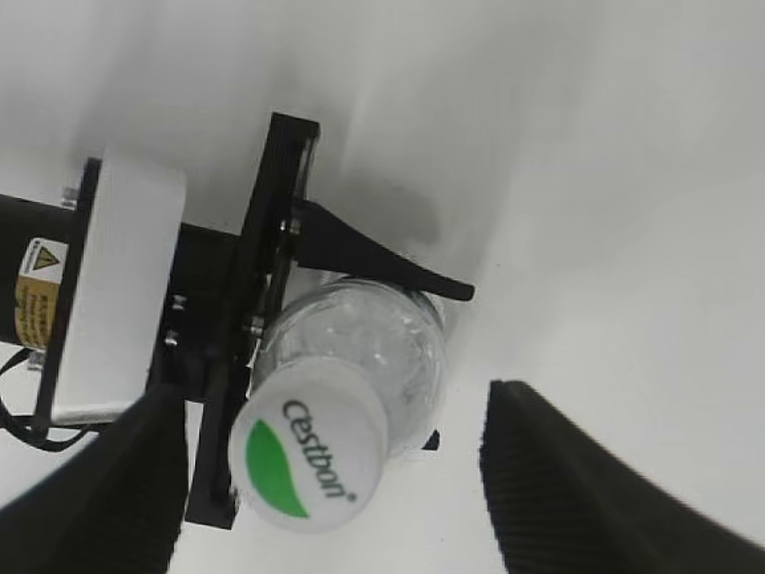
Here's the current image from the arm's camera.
Laterally, the white cap lies away from the gripper tips by 0.005 m to the left.
Straight-line range from the fingertips to the bottle: 0.008 m.
To grasp the green leaf logo, the jaws have to slide left.
In tool coordinates, the vertical delta from the gripper's pointing axis to the white cap is 0.003 m down.
In the end effector frame, the vertical misalignment between the approach axis and the green leaf logo is 0.010 m down.
